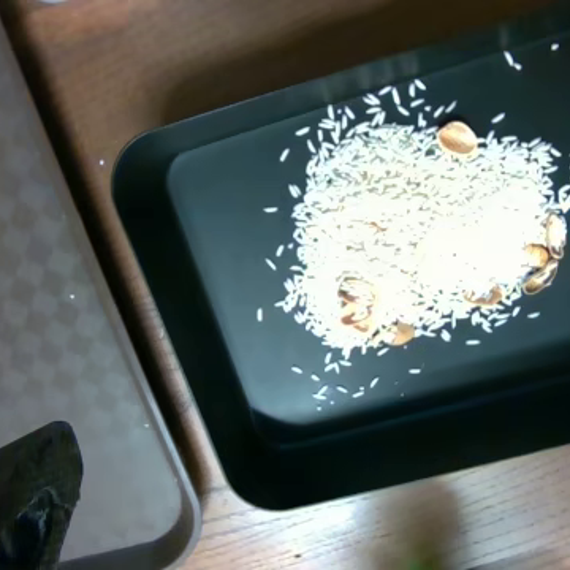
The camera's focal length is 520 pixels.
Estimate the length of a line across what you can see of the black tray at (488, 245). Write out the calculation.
True size ≈ 18.5 cm
Edges: (441, 46), (537, 449)
Size in pixels = √((537 − 441)² + (449 − 46)²) = 414 px
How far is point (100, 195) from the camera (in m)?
0.25
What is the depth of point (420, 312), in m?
0.26
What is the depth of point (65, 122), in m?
0.24
